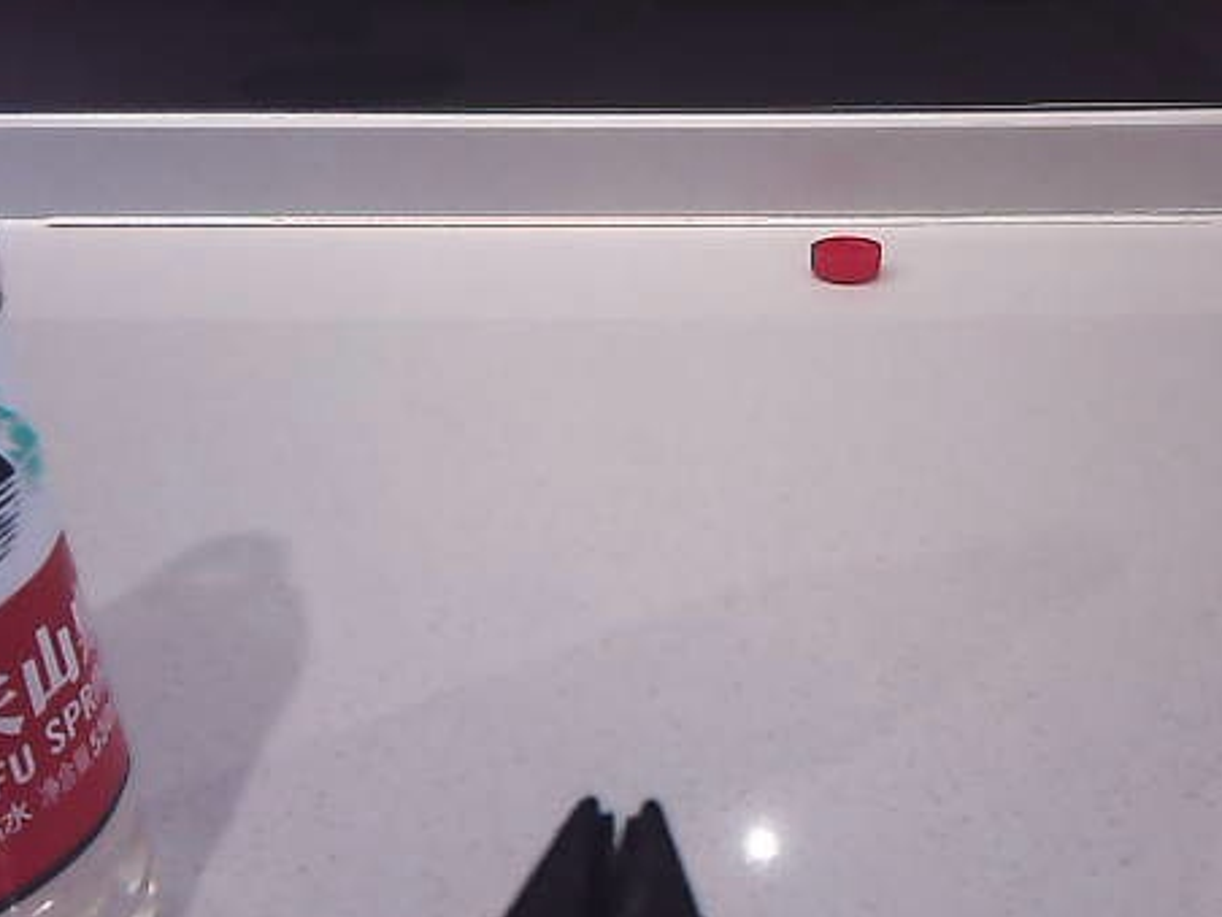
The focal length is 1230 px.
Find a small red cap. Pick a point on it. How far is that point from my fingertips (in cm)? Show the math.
Where the fingertips would meet: pixel (625, 853), depth ≈ 9.6 cm
Small red cap: pixel (847, 263), depth ≈ 57.1 cm
Ahead = object depth − fingertip depth = 57.1 − 9.6 = 47.5 cm
Right of the fingertips ≈ 5.9 cm
Down from the fingertips ≈ -8.9 cm
Distance = √(ahead² + right² + down²) = √(47.5² + 5.9² + (-8.9)²) = 48.7 cm
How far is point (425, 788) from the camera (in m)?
0.272
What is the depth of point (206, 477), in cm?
40.3
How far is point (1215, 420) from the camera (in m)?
0.441
